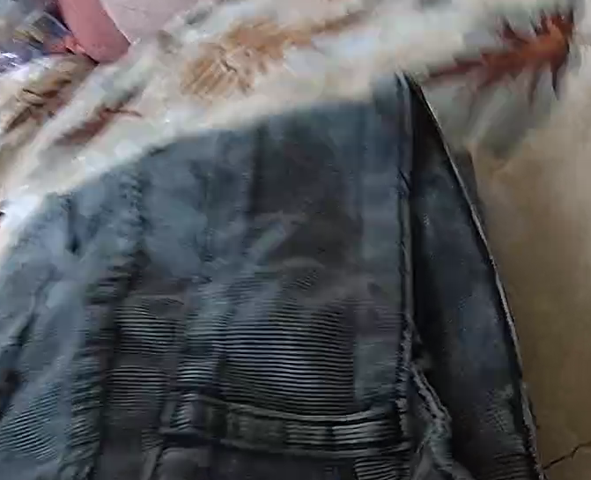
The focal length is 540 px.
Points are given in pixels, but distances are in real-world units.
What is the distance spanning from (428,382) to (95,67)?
0.74m

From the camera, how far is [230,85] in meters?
0.40

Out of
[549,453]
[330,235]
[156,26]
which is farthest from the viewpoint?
[156,26]

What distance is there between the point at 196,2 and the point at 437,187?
1.874 ft

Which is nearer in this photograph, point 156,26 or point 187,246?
point 187,246

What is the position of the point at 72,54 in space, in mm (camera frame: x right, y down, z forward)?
(-332, -299, 754)

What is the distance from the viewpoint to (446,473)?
4.16 inches

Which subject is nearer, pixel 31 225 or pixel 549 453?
pixel 549 453

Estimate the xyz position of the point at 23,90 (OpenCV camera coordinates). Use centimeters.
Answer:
(-38.7, -23.5, 70.2)

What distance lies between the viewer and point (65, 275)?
206mm

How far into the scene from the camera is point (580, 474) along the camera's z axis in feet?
0.39

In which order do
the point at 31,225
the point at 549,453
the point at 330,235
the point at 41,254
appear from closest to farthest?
1. the point at 549,453
2. the point at 330,235
3. the point at 41,254
4. the point at 31,225

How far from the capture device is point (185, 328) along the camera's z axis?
6.31 inches

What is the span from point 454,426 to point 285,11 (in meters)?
0.43

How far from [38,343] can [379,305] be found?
11.7 centimetres

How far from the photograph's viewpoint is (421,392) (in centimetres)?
13.1

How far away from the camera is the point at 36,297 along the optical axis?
0.694 ft

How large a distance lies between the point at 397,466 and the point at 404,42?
0.918 ft

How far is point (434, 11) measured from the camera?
13.48 inches

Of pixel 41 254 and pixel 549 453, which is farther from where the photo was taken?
pixel 41 254

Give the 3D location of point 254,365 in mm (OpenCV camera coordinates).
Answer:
(-11, 34, 144)

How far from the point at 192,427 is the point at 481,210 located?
0.451 feet

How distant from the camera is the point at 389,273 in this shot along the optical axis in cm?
16.2
